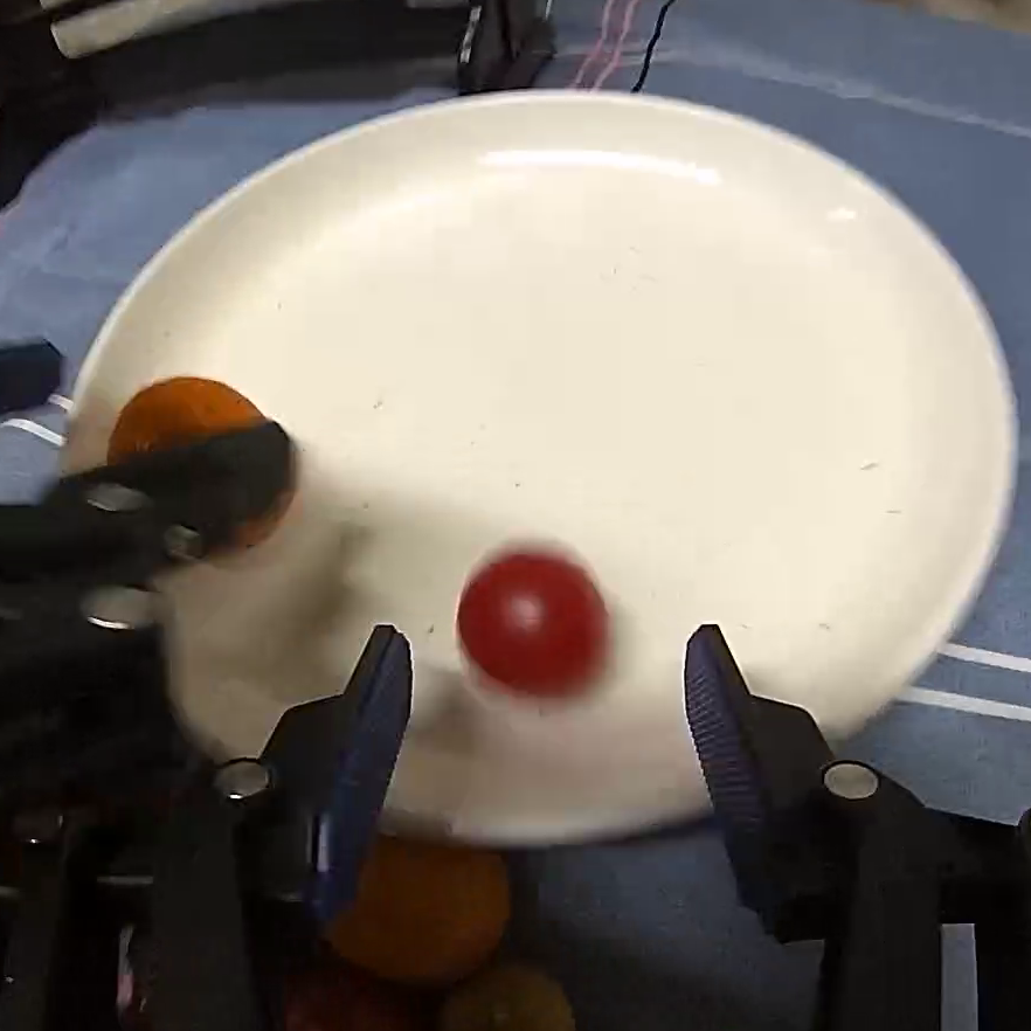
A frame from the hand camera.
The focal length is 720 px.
What depth direction, closer to the camera or farther from it, takes the cherry tomato at (530, 617) to the white plate at (652, 338)? farther
Is the cherry tomato at (530, 617) too wide for the robot's fingers, which open to 1 cm? (yes/no) yes
Judging by depth from the camera, is the separate mandarin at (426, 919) closer or farther than the white plate at (652, 338)? closer
If the robot picked up the white plate at (652, 338), would it need to carry it left or right to reach the separate mandarin? left
quick one: in the image, would the separate mandarin go down or up to get to the white plate at (652, 338)? up
If the white plate at (652, 338) were slid to the cherry tomato at (530, 617), which way would it move in the image, down or up? down
